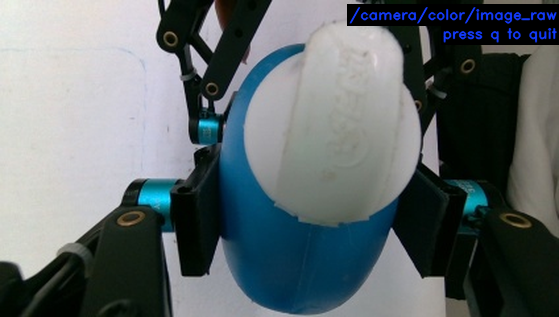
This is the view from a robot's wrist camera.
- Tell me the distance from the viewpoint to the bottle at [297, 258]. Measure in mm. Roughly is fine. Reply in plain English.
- I'd estimate 82mm.
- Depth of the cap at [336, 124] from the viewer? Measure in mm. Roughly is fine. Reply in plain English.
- Its depth is about 60mm.
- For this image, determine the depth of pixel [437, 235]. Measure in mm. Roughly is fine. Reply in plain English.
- 79mm or so.
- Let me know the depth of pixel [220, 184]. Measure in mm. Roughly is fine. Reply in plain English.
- I'd estimate 90mm.
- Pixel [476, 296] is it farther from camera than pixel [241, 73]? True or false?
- False
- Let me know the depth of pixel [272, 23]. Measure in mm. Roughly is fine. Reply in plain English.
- 301mm or so.
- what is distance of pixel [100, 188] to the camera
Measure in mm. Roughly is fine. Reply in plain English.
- Somewhere near 288mm.
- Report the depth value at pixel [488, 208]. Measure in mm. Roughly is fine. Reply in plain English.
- 76mm, roughly.
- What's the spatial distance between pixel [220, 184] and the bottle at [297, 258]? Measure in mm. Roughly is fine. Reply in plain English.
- The distance is about 32mm.
